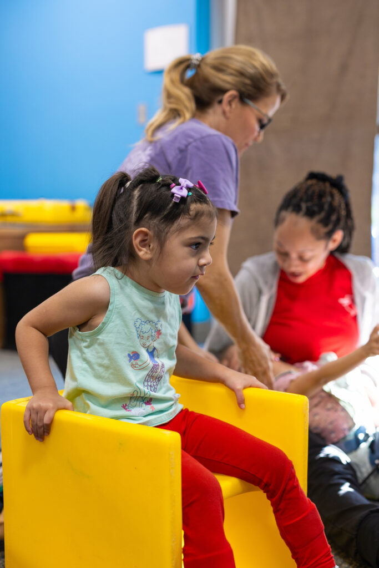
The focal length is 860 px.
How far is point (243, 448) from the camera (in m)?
1.625
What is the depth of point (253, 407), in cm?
173.1
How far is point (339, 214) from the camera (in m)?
2.421
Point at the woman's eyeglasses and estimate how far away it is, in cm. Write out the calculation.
Location: (259, 120)
Opposite edges: (221, 97), (269, 123)
Size in the image = √((269 - 221)² + (123 - 97)²) = 55 px
Physical size ≈ 13.2 cm
Depth = focal length · physical size / size in the image = 860 · 13.2 / 55 = 206.4 cm
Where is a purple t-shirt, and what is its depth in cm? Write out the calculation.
Location: (188, 163)
Opposite edges: (72, 275), (231, 140)
Size in the image = √((231 - 72)² + (275 - 140)²) = 209 px
Physical size ≈ 45.6 cm
Depth = focal length · physical size / size in the image = 860 · 45.6 / 209 = 187.6 cm
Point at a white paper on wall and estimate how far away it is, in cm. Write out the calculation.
Location: (165, 45)
Opposite edges: (143, 64), (187, 25)
Size in the image = √((187 - 143)² + (64 - 25)²) = 59 px
Physical size ≈ 24.7 cm
Depth = focal length · physical size / size in the image = 860 · 24.7 / 59 = 360.0 cm
